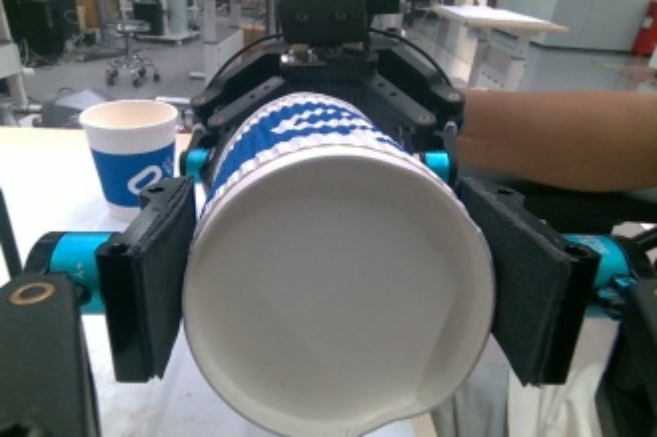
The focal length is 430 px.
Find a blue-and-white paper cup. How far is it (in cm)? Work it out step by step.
Location: (340, 290)
Edge pixels: (226, 401), (424, 167)
Size in pixels = sqrt((424 - 226)^2 + (401 - 167)^2) = 307 px
Real size: about 5.7 cm
Depth = focal length * real size / size in pixels = 430 * 5.7 / 307 = 8.0 cm
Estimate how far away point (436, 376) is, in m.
0.083
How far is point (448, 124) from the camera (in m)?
0.187
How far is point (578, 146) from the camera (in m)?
0.327
